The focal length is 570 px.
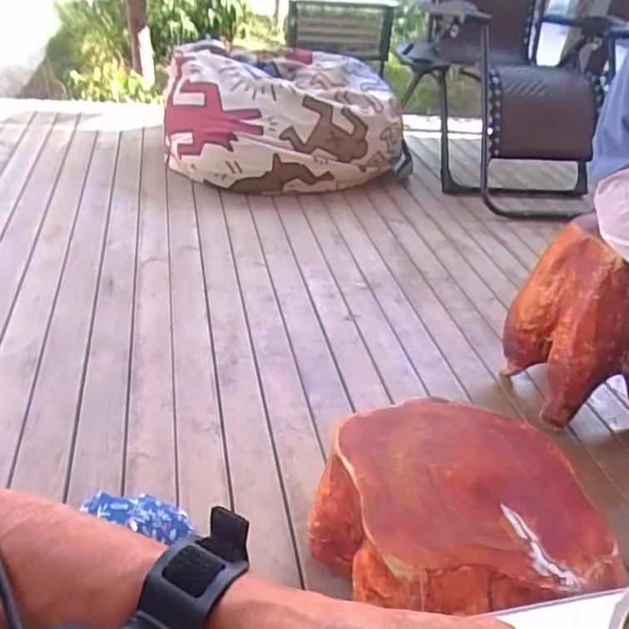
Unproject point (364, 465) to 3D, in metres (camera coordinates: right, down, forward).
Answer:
(0.053, 0.163, 0.610)

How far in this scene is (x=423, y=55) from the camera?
205.7 cm

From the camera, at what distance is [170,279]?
1411 mm

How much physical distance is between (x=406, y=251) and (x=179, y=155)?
0.773m

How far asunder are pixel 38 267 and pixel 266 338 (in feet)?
2.017

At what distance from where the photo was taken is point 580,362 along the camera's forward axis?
101.5 cm

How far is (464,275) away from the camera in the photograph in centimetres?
159.1

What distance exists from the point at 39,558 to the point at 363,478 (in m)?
0.377

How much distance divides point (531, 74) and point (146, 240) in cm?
139.4

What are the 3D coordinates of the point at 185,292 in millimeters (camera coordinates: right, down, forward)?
(-315, -54, 1379)

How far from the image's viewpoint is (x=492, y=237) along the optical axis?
71.29 inches

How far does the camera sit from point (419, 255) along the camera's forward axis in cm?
163.5

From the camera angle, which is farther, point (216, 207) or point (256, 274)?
point (216, 207)

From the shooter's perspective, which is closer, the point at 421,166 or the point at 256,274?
the point at 256,274

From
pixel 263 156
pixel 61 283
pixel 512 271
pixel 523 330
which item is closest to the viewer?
pixel 523 330

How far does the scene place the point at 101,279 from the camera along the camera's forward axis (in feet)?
4.521

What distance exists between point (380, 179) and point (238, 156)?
1.811 ft

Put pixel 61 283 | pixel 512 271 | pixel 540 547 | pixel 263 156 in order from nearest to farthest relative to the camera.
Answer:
pixel 540 547
pixel 61 283
pixel 512 271
pixel 263 156

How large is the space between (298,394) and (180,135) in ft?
3.204

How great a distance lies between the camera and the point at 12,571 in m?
0.268

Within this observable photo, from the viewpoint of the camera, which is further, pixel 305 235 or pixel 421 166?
pixel 421 166

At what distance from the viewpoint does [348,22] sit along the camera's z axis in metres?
2.395

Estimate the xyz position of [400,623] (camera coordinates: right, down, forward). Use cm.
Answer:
(3.4, 12.3, 22.5)
